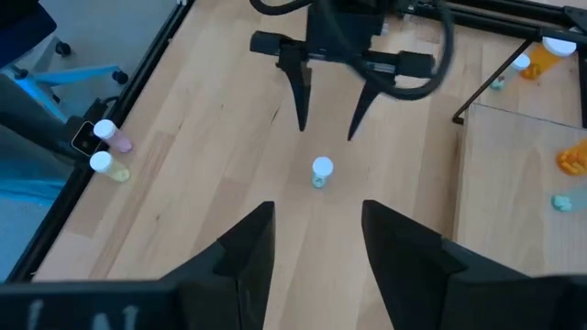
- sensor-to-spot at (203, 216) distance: 421 millimetres
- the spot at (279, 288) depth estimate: 385 millimetres
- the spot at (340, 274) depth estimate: 391 millimetres
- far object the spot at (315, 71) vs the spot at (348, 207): The spot at (315, 71)
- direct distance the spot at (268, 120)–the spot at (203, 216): 179 millimetres
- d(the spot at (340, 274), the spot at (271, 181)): 161 millimetres
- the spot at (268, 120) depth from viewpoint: 478 millimetres
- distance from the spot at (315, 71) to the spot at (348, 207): 242 millimetres
